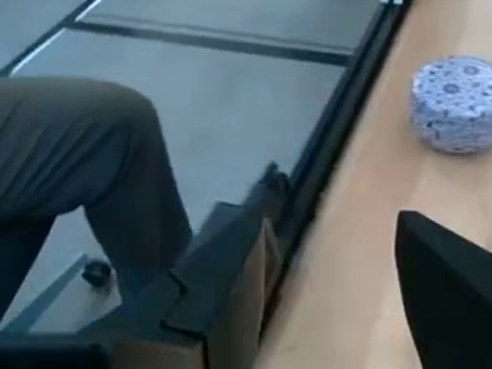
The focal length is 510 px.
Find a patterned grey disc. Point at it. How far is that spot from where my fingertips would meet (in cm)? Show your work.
Where the fingertips would meet: at (337, 233), depth ≈ 10.9 cm
Patterned grey disc: at (464, 87), depth ≈ 30.7 cm
Forward = object depth - fingertip depth = 30.7 - 10.9 = 19.8 cm
Right of the fingertips ≈ 9.5 cm
Down from the fingertips ≈ -5.3 cm
Distance = √(forward² + right² + down²) = √(19.8² + 9.5² + (-5.3)²) = 22.6 cm
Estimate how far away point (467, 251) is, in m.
0.083
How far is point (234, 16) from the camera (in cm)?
209.4
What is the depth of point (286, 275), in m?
0.277
